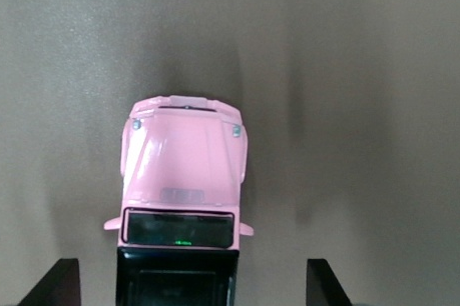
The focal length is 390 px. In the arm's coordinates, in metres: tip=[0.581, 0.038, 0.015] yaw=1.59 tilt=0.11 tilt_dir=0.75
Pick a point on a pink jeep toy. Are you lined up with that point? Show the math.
Pink jeep toy: pixel (180, 229)
Going straight down, the gripper lands at: (194, 265)
Offset right in the image ≈ -0.004 m
Offset up in the image ≈ 0.025 m
Image right, in the arm's axes = (cos(yaw), sin(yaw)) = (cos(1.59), sin(1.59)) = (-0.019, 1.000)
Image up, in the arm's axes = (-sin(yaw), cos(yaw)) = (-1.000, -0.019)
Move = offset right × image right + offset up × image up = -0.004 × (-0.019, 1.000) + 0.025 × (-1.000, -0.019) = (-0.025, -0.004) m
Target = tip + move = (0.581, 0.038) + (-0.025, -0.004) = (0.556, 0.034) m
Distance to move = √((-0.025)² + (-0.004)²) = 0.025 m
Lined up (within 0.02 m)? 0.025 ≥ 0.02, so no
